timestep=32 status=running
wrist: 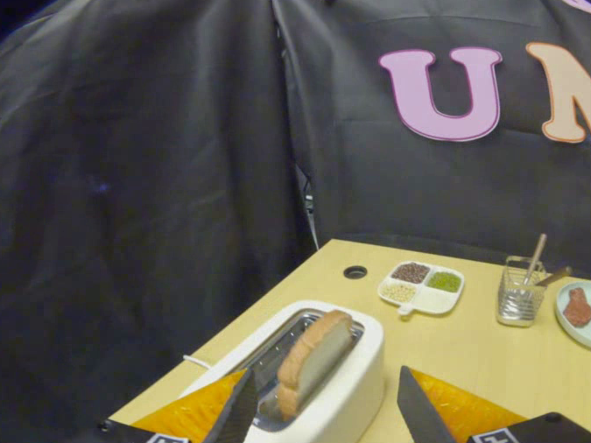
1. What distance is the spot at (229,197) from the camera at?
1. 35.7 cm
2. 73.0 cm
2. 73.0 cm
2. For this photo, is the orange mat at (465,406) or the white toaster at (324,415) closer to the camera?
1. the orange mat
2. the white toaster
1. the orange mat
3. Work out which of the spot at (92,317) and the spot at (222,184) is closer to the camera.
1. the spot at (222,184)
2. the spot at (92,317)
2. the spot at (92,317)
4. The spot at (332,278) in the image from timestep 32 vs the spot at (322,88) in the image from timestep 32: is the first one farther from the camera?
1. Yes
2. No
2. No
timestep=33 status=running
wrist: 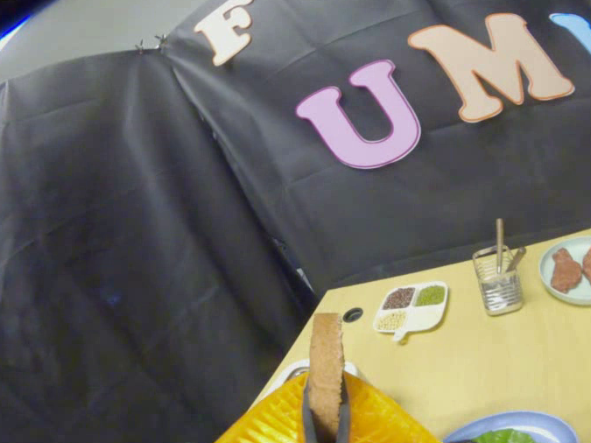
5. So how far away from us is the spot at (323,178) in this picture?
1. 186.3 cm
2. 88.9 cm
2. 88.9 cm
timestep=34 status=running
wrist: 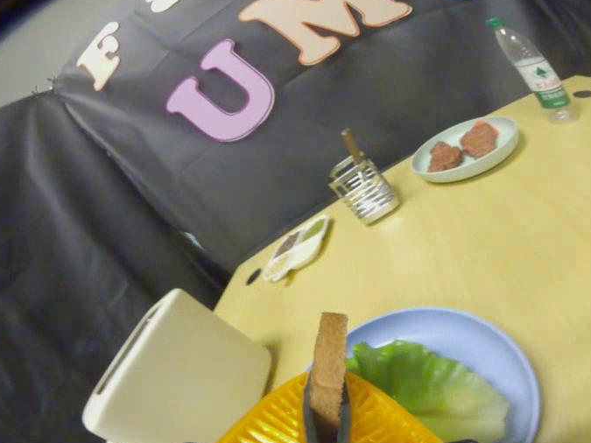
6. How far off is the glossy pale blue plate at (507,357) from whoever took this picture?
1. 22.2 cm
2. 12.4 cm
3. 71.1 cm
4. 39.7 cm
2. 12.4 cm
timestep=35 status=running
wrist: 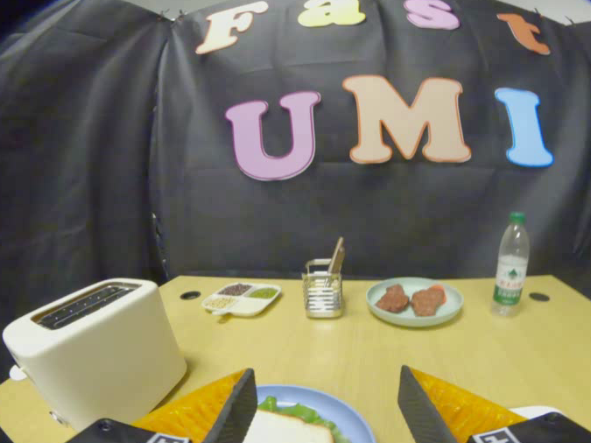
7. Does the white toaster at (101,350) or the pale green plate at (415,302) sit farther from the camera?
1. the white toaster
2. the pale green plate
2. the pale green plate
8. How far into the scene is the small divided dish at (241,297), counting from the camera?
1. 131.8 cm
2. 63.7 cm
2. 63.7 cm
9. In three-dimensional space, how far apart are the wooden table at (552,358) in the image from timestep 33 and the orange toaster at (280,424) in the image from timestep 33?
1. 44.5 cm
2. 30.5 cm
1. 44.5 cm
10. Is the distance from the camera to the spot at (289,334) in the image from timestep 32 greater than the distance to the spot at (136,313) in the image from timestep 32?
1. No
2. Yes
1. No
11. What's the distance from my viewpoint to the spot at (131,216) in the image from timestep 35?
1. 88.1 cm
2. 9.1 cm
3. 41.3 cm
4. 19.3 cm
1. 88.1 cm
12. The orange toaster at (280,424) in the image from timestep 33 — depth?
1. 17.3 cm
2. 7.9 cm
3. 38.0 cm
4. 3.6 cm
2. 7.9 cm
